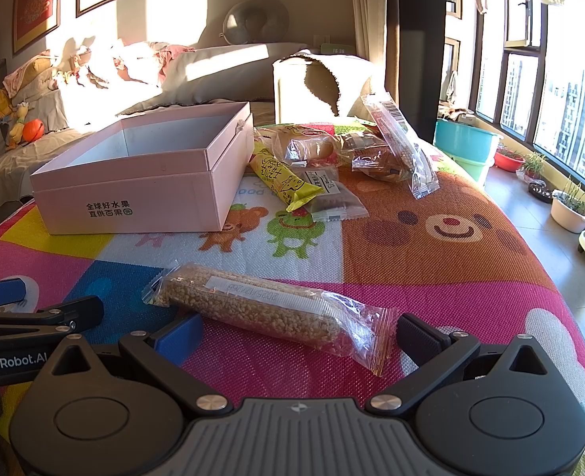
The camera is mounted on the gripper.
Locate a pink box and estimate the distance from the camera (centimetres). (136,176), 20 cm
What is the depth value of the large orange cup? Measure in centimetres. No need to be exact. Not visible
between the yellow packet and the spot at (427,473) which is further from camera yellow packet
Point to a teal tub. (465,139)
